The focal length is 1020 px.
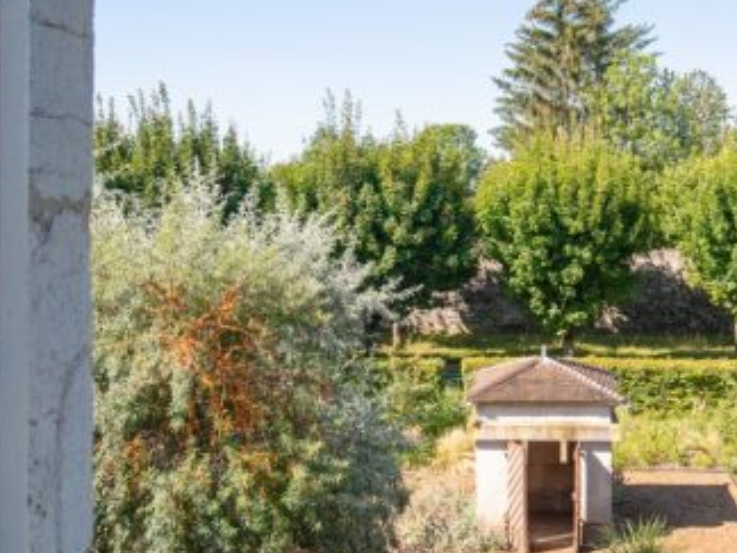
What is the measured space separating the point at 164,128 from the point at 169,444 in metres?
9.20

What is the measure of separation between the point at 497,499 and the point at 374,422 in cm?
252

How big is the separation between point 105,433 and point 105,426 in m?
0.04

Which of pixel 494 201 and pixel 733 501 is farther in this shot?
pixel 494 201

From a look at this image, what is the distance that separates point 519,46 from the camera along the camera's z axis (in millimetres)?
25164

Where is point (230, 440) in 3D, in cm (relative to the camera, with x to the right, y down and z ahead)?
(-55, 66, 440)

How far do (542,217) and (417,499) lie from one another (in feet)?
28.4

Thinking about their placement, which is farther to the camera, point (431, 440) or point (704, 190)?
point (704, 190)

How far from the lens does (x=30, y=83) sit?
1122 mm

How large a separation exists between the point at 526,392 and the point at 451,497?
37.8 inches

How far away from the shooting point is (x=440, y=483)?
725 cm

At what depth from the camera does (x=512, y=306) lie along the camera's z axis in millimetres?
15885

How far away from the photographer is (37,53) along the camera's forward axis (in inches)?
44.8

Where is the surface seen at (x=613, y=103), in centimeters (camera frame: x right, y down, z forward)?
(601, -424, 2411)

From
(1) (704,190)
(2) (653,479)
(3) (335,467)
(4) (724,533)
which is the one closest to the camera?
(3) (335,467)

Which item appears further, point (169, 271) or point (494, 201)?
point (494, 201)

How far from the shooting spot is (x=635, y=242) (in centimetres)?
1451

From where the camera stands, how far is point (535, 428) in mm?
6644

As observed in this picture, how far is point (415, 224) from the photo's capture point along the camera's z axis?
48.7 feet

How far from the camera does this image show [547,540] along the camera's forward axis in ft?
23.1

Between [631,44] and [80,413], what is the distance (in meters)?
25.2

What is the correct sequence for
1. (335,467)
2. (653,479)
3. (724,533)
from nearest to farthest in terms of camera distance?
1. (335,467)
2. (724,533)
3. (653,479)

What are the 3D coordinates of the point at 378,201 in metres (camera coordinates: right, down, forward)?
(0.19, -1.11, 14.80)
